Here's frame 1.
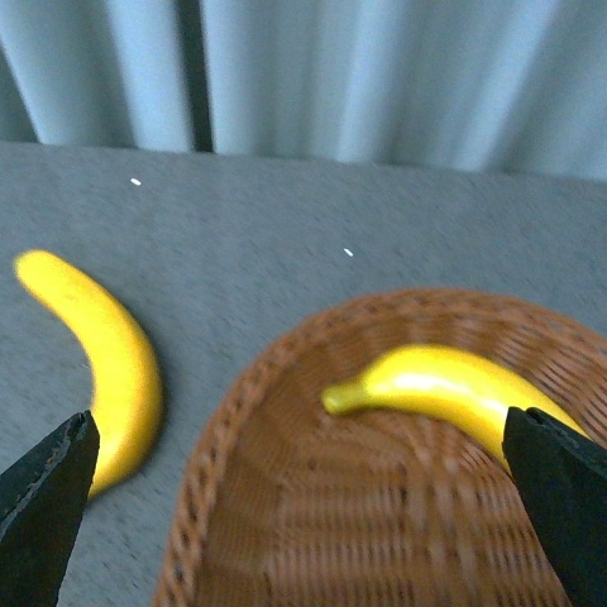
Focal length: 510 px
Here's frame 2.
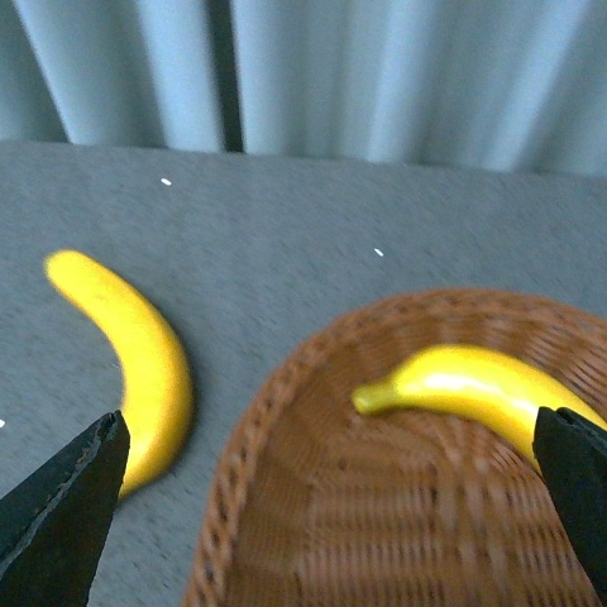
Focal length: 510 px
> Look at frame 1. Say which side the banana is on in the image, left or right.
Left.
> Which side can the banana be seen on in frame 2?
Left.
